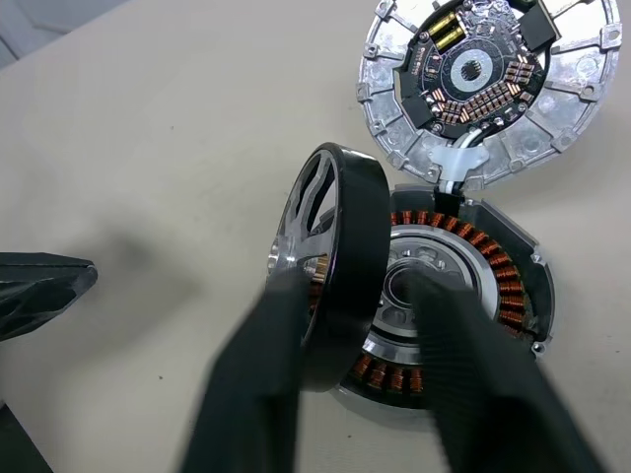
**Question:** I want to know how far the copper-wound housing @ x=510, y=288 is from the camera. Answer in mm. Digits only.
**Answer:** 136

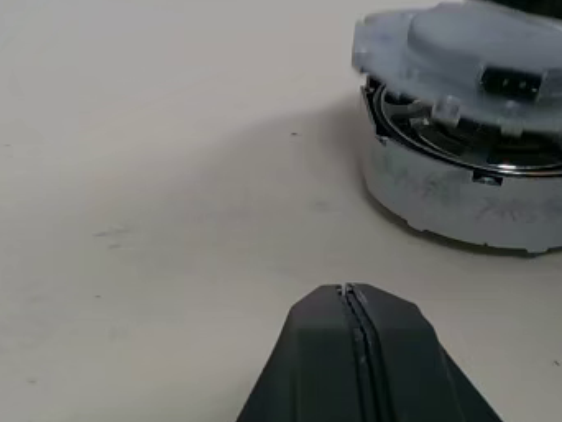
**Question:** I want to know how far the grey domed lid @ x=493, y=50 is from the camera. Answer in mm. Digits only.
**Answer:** 191

